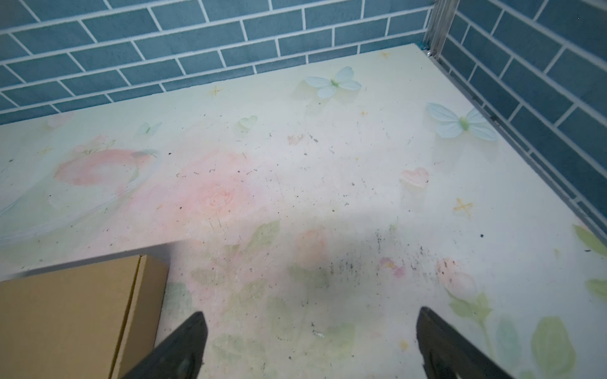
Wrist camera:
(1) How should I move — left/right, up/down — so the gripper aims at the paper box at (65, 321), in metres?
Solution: 0.236 meters left; 0.106 meters down
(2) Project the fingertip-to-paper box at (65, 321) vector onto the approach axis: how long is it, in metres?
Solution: ~0.077 meters
